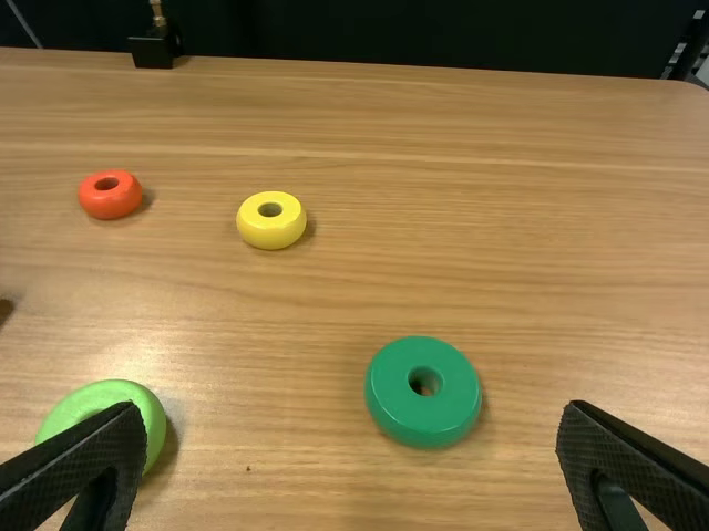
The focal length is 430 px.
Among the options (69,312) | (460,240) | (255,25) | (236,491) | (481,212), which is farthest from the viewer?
(255,25)

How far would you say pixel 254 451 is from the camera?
0.664 ft

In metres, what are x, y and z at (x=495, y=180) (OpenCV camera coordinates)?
(0.129, -0.075, 0.372)

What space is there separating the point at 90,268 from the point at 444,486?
0.252 metres

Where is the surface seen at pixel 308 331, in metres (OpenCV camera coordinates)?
(-0.023, 0.038, 0.254)

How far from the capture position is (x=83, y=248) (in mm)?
295

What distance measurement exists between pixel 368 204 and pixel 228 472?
21.8 cm

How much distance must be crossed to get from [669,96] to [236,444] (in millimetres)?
614

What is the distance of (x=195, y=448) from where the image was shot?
0.202 meters

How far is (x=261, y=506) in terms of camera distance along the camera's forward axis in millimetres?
186

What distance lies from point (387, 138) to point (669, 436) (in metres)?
0.317

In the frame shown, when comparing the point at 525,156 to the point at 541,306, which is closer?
the point at 541,306

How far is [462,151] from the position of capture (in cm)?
40.6

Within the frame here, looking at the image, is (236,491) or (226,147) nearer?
(236,491)

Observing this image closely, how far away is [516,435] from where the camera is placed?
213mm

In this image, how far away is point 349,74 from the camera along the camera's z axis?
20.61 inches

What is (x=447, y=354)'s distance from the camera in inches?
8.71

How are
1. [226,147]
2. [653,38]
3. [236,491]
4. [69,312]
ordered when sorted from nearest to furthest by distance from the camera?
1. [236,491]
2. [69,312]
3. [226,147]
4. [653,38]

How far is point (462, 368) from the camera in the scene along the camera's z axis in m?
0.215

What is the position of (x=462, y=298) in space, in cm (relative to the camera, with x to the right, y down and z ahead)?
(7.4, 2.0, 27.6)

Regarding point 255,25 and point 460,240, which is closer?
point 460,240

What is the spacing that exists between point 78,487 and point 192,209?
27.8 centimetres

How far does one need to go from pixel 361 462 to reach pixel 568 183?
30.5 cm
